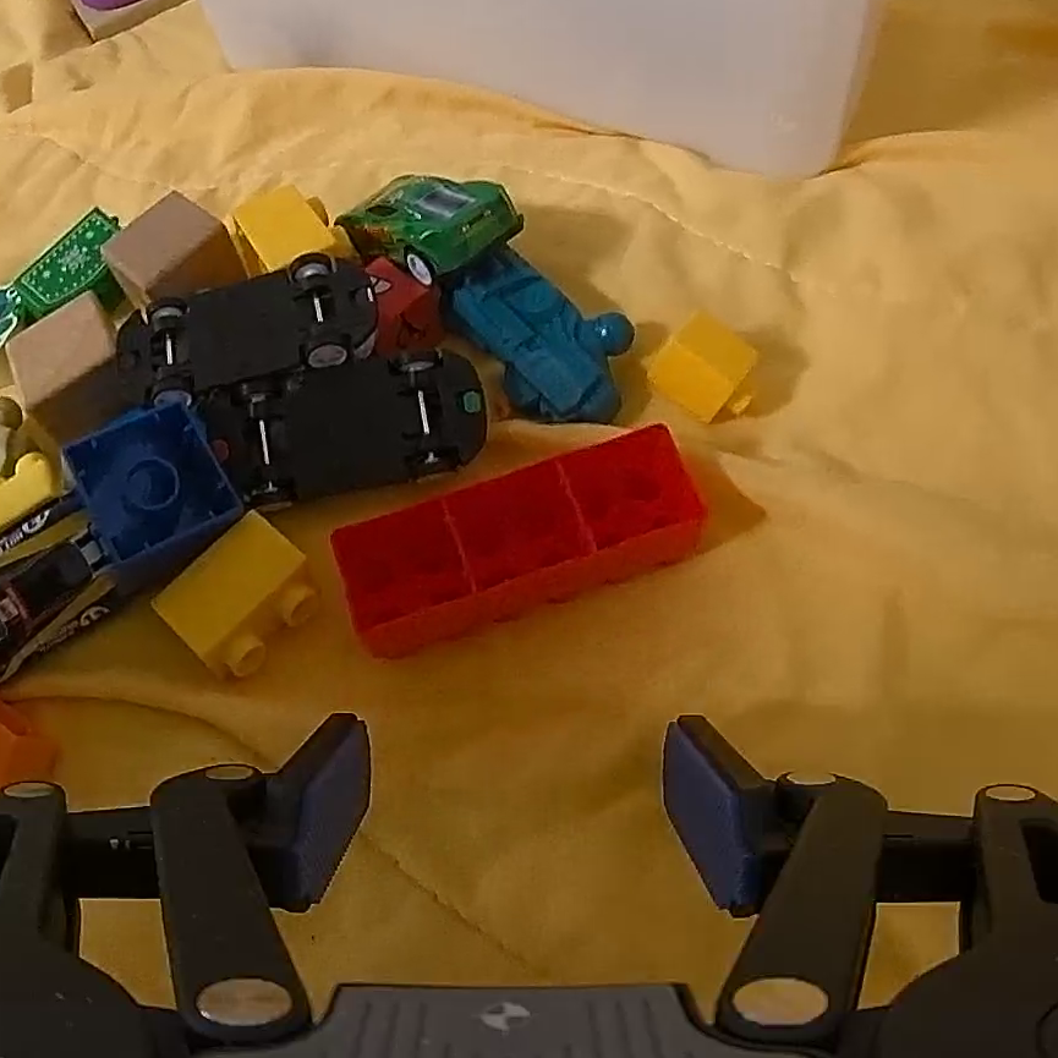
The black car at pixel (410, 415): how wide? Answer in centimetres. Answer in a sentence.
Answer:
For the black car at pixel (410, 415), the width is 2.8 cm.
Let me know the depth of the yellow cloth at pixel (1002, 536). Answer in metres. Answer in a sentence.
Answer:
The yellow cloth at pixel (1002, 536) lies at roughly 0.186 m from the camera.
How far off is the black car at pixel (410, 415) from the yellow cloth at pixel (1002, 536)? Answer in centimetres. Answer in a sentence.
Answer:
The distance separating the yellow cloth at pixel (1002, 536) and the black car at pixel (410, 415) is roughly 13.7 cm.
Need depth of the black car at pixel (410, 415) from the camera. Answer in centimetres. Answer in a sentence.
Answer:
Relative to the camera, the black car at pixel (410, 415) sits at a depth of 20.4 cm.
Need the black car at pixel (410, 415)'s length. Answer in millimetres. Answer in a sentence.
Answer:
In real life, the black car at pixel (410, 415) is about 63 mm long.
